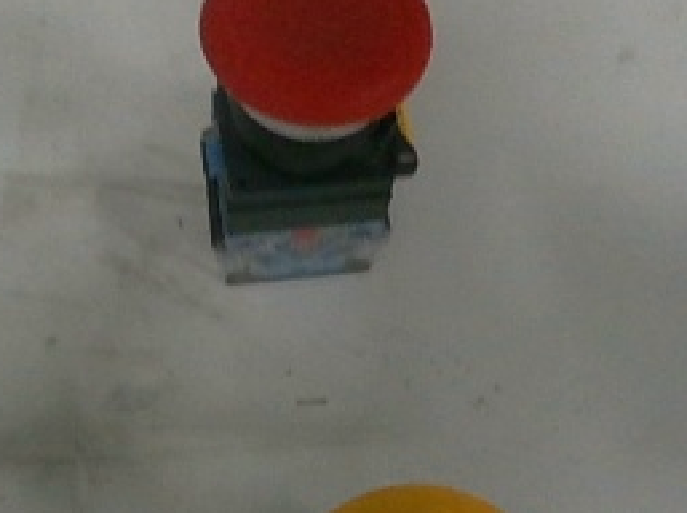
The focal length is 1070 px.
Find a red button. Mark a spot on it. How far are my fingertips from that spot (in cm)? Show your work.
Where the fingertips would meet: at (344, 353), depth ≈ 10.0 cm
Red button: at (316, 28), depth ≈ 17.3 cm
Ahead = object depth − fingertip depth = 17.3 − 10.0 = 7.3 cm
Right of the fingertips ≈ 0.1 cm
Down from the fingertips ≈ -3.6 cm
Distance = √(ahead² + right² + down²) = √(7.3² + 0.1² + (-3.6)²) = 8.1 cm
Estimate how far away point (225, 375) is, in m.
0.22
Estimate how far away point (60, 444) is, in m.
0.21
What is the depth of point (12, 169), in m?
0.24
